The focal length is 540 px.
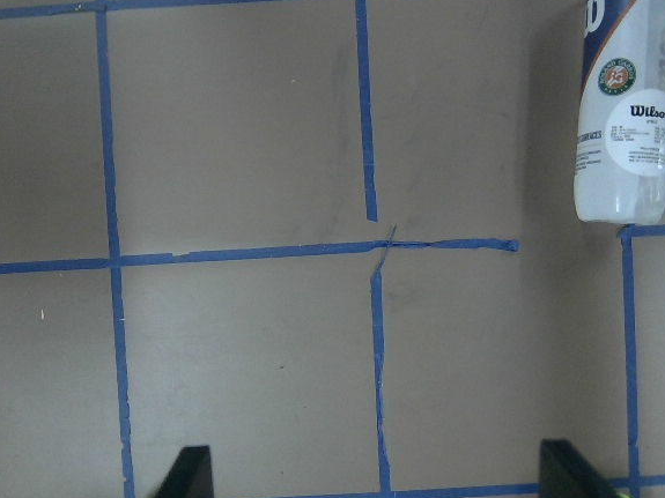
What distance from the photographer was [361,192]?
19.86 inches

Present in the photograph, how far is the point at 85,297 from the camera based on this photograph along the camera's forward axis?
19.87 inches

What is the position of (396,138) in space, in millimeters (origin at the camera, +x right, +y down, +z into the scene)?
(59, -104, 505)

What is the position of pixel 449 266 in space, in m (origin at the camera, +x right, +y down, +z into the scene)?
(0.110, 0.016, 0.504)

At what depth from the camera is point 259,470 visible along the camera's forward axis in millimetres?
504

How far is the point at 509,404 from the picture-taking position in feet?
1.652

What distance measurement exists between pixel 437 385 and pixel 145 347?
0.913ft

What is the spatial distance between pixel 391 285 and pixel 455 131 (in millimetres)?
157

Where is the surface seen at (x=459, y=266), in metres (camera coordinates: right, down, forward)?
(0.119, 0.016, 0.504)

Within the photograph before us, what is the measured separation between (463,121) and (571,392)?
0.275 m

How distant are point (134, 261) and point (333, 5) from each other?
304 millimetres

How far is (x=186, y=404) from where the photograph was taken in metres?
0.504

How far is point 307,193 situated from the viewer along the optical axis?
1.656ft

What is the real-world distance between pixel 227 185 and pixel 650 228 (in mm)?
400

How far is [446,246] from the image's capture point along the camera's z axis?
1.655ft

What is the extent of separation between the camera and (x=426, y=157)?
0.505 m

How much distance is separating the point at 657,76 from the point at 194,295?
1.445 ft

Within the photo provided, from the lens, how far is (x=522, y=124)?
0.506 meters
